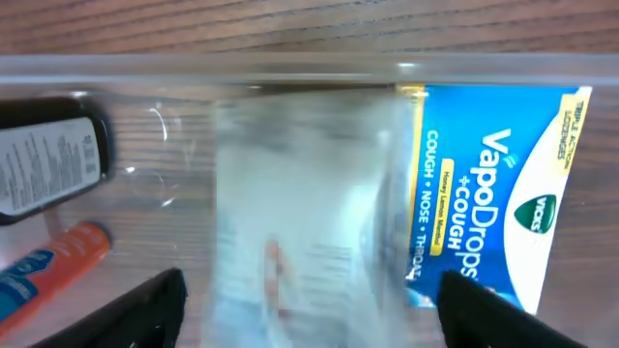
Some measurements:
Q: Give the pixel coordinates of a blurred pale packet.
A: (x=301, y=193)
Q: Could you work out how far sideways the hand needs to shift to line up with the orange tube near (x=53, y=261)?
A: Left: 5.4 inches
